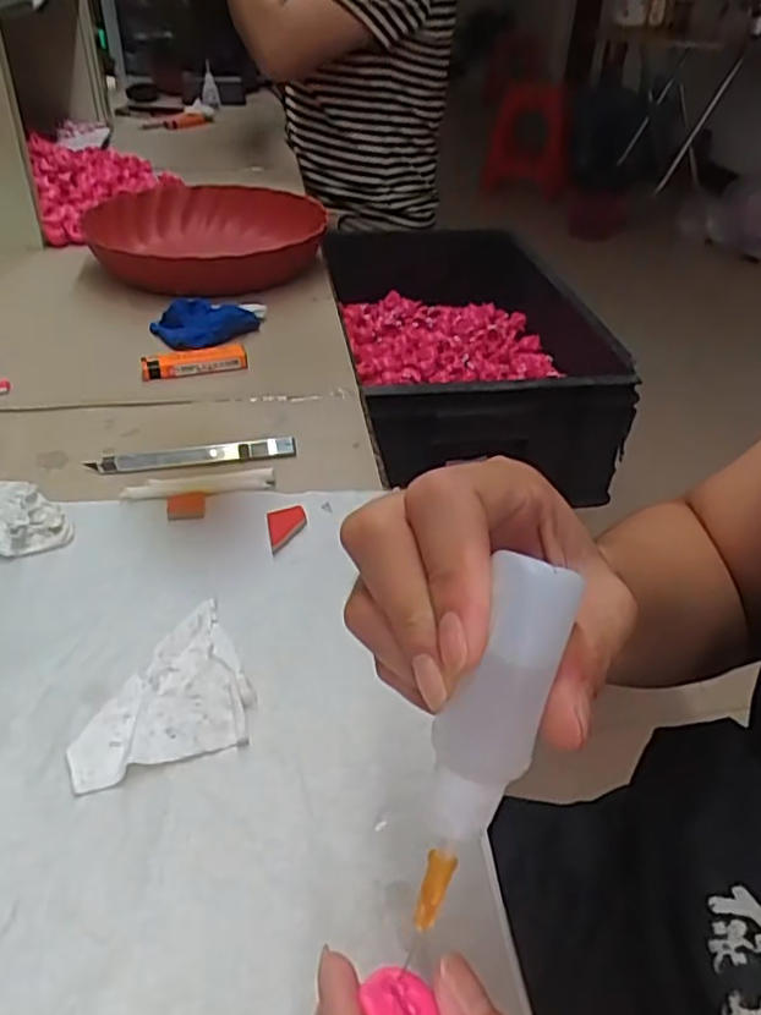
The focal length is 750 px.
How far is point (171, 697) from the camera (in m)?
0.321
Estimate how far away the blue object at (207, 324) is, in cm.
62.3
